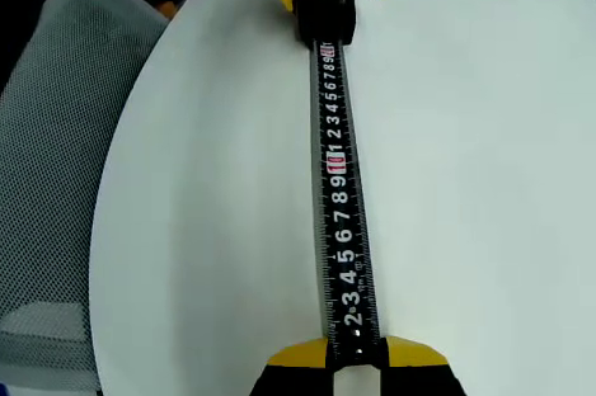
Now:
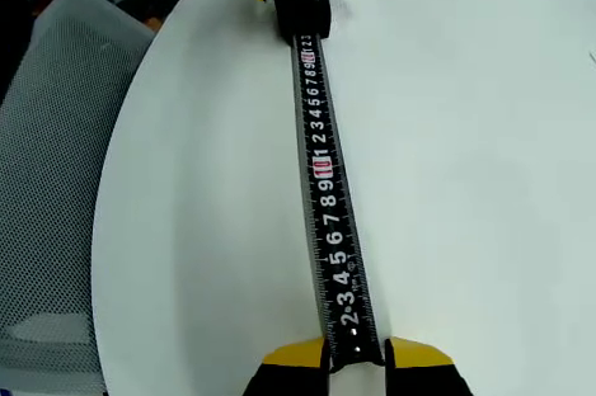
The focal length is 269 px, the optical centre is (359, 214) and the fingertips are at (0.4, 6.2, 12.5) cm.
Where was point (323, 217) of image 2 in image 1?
[333, 214]
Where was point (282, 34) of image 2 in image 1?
[302, 39]
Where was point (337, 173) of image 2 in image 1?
[350, 169]
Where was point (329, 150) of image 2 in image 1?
[344, 146]
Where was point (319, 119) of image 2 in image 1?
[335, 114]
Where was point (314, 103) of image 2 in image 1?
[331, 97]
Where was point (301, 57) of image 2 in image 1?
[321, 51]
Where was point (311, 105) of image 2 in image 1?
[328, 100]
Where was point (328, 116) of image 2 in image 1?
[344, 111]
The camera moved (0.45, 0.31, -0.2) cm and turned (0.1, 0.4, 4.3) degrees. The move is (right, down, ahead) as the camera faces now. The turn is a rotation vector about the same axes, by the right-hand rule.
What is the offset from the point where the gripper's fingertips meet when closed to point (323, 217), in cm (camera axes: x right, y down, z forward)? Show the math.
In image 1: (333, 214)
Lens distortion: small
With the camera's turn undone = (333, 214) rotated by (-0.1, -0.4, -4.3) degrees = (331, 216)
Shift in x = 331 - 323 = 8 px, too small to triangulate
Depth by eye ≈ 13.1 cm
Right of the camera = (x - centre x) × depth / focal length = (323 - 359) × 13.1 / 269 = -1.8 cm
Down from the camera = (y - centre y) × depth / focal length = (217 - 214) × 13.1 / 269 = 0.1 cm
From the fingertips = (right, down, depth) - fingertips = (-1.8, 0.1, 13.1) - (0.4, 6.2, 12.5) = (-2.2, -6.1, 0.6) cm
Between the fingers? no
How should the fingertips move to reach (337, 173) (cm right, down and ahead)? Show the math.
In image 1: (350, 169)
Lens distortion: small
With the camera's turn undone = (350, 169) rotated by (-0.1, -0.4, -4.3) degrees = (345, 170)
Shift in x = 345 - 337 = 8 px, too small to triangulate
Depth by eye ≈ 14.1 cm
Right of the camera = (x - centre x) × depth / focal length = (337 - 359) × 14.1 / 269 = -1.2 cm
Down from the camera = (y - centre y) × depth / focal length = (173 - 214) × 14.1 / 269 = -2.1 cm
From the fingertips = (right, down, depth) - fingertips = (-1.2, -2.1, 14.1) - (0.4, 6.2, 12.5) = (-1.6, -8.3, 1.6) cm
Between the fingers? no
